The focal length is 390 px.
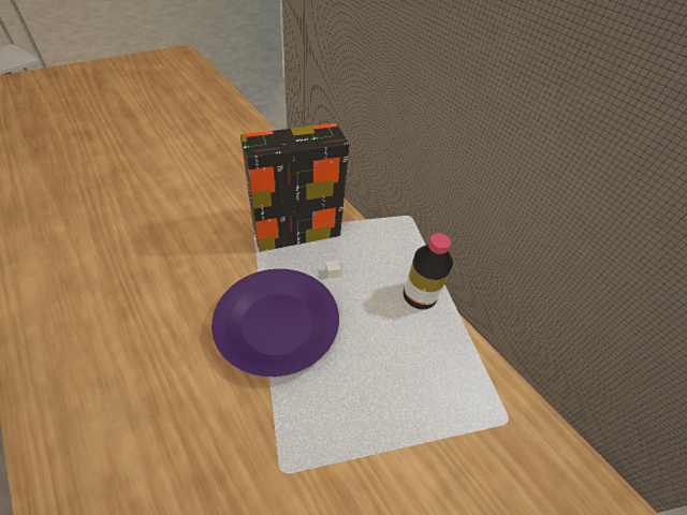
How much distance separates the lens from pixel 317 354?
1.895 feet

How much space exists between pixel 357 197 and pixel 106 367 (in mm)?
1068

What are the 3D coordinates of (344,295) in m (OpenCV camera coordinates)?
(0.001, 0.065, 0.674)

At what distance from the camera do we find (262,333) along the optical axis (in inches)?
24.03

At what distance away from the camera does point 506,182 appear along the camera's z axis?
903 millimetres

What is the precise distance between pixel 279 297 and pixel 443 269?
0.270 m

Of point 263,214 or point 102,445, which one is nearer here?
point 102,445

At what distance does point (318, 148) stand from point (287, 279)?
22.3 centimetres

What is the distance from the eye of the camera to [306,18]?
130.2 cm

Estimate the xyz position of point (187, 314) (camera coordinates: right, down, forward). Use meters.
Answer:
(-0.249, 0.092, 0.627)

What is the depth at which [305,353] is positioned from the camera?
0.585 metres

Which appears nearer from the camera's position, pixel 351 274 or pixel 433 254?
pixel 433 254

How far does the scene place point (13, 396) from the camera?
0.526 m

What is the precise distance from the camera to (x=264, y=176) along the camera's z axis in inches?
23.74

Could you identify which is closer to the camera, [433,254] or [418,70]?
[433,254]

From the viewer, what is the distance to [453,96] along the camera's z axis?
930 millimetres

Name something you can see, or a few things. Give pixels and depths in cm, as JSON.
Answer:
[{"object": "bottle", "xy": [428, 273], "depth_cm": 59.6}, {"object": "plate", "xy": [275, 322], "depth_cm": 62.5}, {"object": "box", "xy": [295, 184], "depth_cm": 63.4}]

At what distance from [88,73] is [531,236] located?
1266 mm
